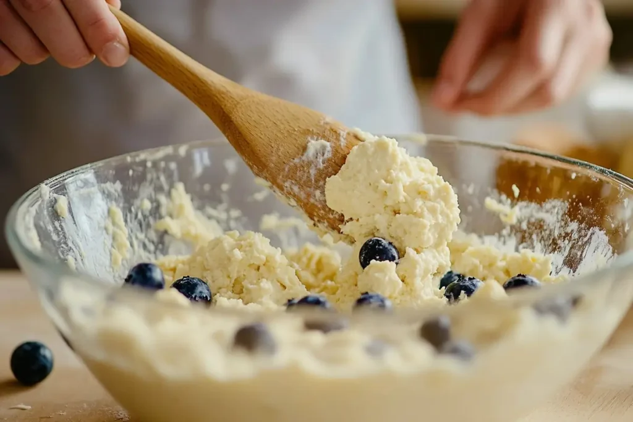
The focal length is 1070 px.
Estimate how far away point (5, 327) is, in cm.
46.2
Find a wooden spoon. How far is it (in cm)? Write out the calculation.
Pixel: (256, 125)
Edges: (112, 10), (342, 215)
Span in the image = √((342 - 112)² + (215 - 10)²) = 308 px
Actual span ≈ 12.3 cm
Distance from the camera = focal length × actual span / span in the image = 1070 × 12.3 / 308 = 42.7 cm
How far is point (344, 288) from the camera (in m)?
0.416
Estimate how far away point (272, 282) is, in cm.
41.7
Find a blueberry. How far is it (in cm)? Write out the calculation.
Pixel: (31, 362)
Edges: (20, 383), (42, 344)
Span in the image = √((42 - 20)² + (383 - 344)²) = 45 px
Actual span ≈ 1.7 cm
Distance from the camera = focal length × actual span / span in the image = 1070 × 1.7 / 45 = 40.4 cm
